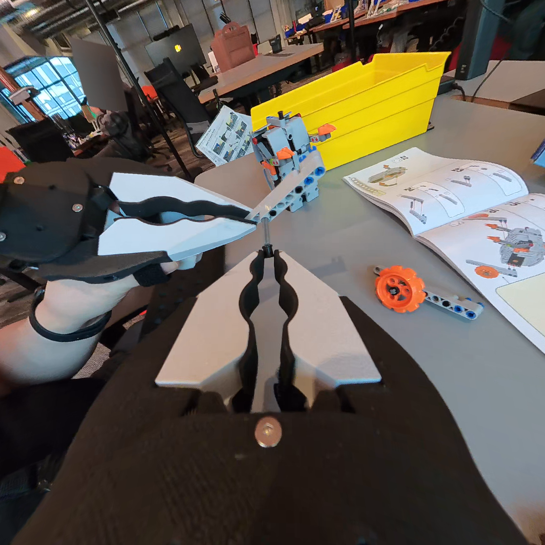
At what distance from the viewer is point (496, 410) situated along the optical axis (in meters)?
0.141

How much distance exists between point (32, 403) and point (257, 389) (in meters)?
0.240

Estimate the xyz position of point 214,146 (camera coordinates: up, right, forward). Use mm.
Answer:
(765, -349, 1383)

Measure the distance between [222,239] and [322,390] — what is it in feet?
0.400

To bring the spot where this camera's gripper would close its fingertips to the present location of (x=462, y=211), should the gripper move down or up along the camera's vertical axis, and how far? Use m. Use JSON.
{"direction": "up", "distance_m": 0.052}

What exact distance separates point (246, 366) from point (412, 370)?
0.162 feet

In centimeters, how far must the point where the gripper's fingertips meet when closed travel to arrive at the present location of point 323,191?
26.3

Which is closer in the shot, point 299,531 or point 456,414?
point 299,531

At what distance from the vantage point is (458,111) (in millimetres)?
413

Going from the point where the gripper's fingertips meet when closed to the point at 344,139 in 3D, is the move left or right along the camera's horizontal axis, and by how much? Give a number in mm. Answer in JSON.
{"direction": "right", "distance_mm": 120}

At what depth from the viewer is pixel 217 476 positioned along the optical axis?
44 millimetres

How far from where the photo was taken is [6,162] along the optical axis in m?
2.115

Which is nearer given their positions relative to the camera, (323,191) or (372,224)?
(372,224)

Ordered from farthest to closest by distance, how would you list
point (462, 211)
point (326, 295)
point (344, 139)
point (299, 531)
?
point (344, 139) → point (462, 211) → point (326, 295) → point (299, 531)

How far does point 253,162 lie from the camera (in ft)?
1.841

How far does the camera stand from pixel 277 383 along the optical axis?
7.57 inches

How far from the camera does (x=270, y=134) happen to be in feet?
0.949

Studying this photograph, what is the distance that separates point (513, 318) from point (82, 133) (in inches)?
197.59

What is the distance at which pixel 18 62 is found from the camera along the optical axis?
4656mm

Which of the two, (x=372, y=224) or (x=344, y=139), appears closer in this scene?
(x=372, y=224)

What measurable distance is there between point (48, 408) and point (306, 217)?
371 millimetres

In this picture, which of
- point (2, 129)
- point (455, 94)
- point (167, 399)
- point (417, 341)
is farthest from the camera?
point (2, 129)

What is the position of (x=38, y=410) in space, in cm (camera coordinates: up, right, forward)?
(-13.7, -23.3, 22.8)

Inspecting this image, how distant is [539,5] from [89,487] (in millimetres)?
2845

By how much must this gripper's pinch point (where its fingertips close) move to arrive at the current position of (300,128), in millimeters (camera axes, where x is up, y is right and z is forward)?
(175, 38, 147)

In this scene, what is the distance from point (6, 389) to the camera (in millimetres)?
267

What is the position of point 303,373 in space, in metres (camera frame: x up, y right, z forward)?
(-0.030, 0.009, 0.069)
